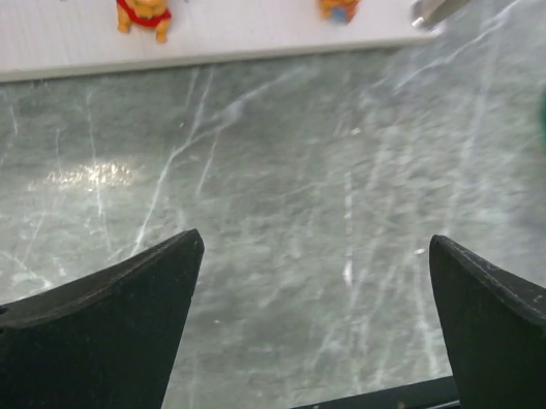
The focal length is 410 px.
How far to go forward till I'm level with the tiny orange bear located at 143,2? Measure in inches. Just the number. 5.8
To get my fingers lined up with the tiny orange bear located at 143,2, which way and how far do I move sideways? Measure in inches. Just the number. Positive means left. +4.0
